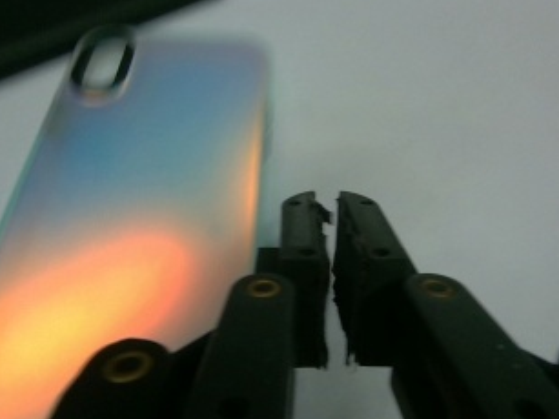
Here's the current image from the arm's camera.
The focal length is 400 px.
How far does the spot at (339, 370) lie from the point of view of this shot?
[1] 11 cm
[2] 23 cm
1
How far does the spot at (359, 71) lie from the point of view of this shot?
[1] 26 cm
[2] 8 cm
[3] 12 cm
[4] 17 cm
4
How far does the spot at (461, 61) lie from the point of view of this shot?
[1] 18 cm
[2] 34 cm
1
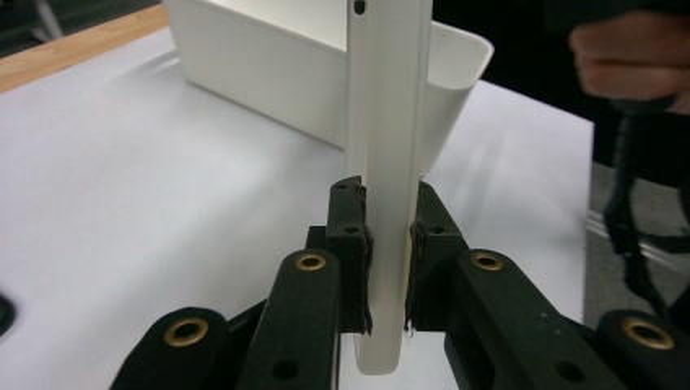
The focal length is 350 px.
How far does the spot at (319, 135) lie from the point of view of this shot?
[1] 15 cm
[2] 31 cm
2
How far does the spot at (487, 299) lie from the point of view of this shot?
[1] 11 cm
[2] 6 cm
2
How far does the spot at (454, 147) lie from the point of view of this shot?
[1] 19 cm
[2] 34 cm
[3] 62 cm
2
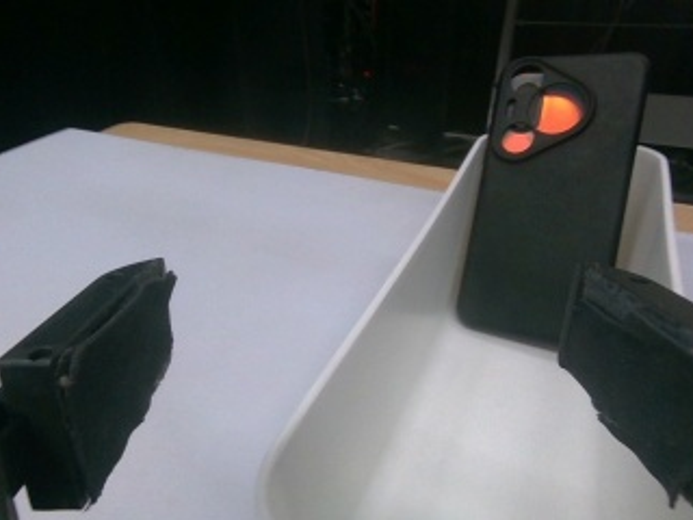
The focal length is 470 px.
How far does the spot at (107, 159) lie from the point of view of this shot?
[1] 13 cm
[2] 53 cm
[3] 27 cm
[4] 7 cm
2
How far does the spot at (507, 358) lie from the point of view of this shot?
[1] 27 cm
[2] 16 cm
1
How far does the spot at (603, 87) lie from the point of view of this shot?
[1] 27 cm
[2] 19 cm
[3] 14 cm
1
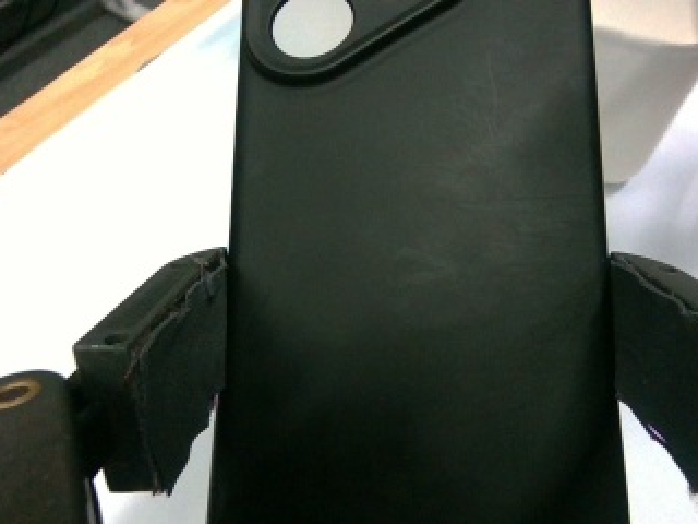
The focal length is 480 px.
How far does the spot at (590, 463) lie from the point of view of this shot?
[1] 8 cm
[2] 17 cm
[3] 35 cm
1
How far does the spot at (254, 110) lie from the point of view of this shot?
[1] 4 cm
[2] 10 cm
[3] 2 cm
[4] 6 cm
2
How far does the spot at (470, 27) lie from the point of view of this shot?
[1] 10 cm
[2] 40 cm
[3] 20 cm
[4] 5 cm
1
